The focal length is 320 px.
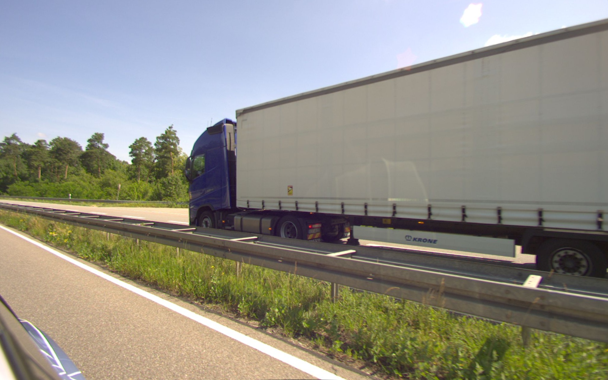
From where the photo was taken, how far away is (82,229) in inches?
376

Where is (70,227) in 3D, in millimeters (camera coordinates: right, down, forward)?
(-7505, 1221, 10348)

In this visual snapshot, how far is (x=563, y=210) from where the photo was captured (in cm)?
486

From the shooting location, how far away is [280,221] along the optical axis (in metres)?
9.28

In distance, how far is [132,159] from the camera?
77.8 meters

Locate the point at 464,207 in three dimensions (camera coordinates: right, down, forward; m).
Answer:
(2.97, 0.33, 5.69)

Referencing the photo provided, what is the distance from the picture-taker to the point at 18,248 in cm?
975

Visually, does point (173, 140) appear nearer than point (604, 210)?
No

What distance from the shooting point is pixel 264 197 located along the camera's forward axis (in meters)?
8.99

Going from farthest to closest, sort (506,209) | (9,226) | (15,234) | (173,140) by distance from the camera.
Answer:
(173,140) > (9,226) > (15,234) > (506,209)

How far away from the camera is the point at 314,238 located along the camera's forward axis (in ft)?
25.8

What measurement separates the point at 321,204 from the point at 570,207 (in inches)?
181

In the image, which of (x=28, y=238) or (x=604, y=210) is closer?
(x=604, y=210)

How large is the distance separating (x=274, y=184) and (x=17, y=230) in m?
12.2

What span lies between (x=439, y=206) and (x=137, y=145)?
277ft

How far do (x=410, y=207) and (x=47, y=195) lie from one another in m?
65.5

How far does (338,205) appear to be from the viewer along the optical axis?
24.1 ft

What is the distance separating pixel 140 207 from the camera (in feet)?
118

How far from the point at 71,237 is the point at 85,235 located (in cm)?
36

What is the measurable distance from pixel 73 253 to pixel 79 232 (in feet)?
3.38

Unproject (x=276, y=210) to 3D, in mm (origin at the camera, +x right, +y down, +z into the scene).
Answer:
(-626, 570, 8634)

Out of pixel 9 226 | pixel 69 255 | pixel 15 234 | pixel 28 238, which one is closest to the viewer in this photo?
pixel 69 255

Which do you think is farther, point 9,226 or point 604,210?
point 9,226
